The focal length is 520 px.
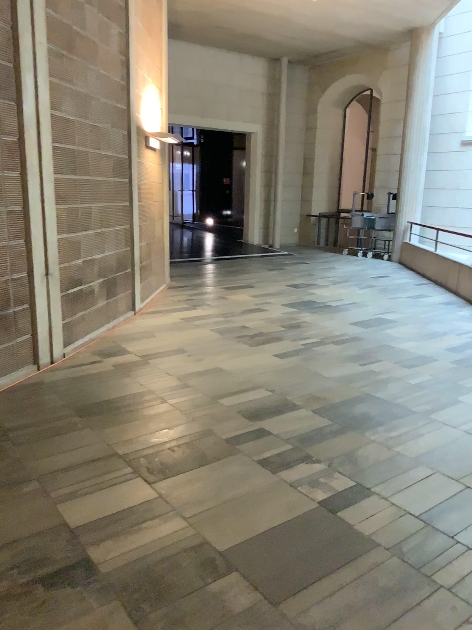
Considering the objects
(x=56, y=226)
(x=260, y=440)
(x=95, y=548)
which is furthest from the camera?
(x=56, y=226)

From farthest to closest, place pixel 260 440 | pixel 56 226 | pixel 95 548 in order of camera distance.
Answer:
1. pixel 56 226
2. pixel 260 440
3. pixel 95 548

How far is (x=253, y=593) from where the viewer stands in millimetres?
1986

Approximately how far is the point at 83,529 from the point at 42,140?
3033 mm

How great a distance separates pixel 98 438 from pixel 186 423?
0.57m

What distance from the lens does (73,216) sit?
186 inches

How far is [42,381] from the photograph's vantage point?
4.11m

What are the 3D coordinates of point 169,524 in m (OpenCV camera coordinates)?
(-0.31, 0.96, 2.38)

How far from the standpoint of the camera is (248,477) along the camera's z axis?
2.78 metres

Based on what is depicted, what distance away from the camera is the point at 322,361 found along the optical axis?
4695mm

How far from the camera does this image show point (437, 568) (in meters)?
2.14

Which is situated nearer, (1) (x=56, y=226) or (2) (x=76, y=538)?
(2) (x=76, y=538)

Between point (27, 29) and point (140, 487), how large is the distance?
337 centimetres

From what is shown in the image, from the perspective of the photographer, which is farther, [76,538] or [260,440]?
[260,440]

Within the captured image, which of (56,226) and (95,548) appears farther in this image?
(56,226)

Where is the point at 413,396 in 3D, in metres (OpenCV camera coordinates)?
(1.33, 0.63, 3.94)

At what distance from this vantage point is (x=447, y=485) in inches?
108

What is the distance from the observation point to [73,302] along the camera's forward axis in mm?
4832

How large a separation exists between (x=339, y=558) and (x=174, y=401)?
6.06ft

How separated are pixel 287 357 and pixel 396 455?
1.86 meters

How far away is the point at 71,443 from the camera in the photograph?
3113 mm

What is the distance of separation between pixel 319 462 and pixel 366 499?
1.32 feet

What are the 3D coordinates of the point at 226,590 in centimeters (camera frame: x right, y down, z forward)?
(-4, 106, 200)
